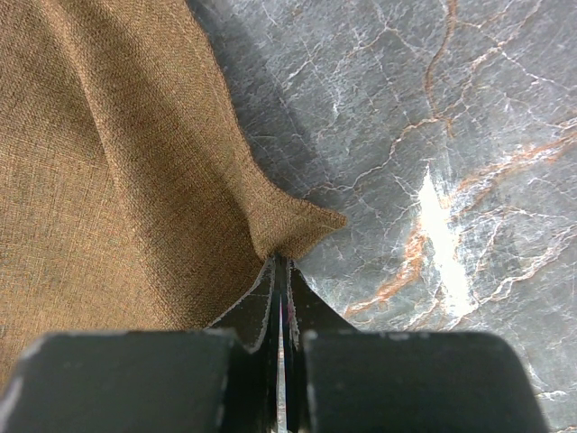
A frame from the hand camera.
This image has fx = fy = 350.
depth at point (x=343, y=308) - 6.1 in
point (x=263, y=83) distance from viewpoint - 5.2 in
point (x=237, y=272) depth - 6.0 in
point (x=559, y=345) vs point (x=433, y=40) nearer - Point (x=433, y=40)
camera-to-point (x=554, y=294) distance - 5.1 in
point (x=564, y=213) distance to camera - 4.7 in
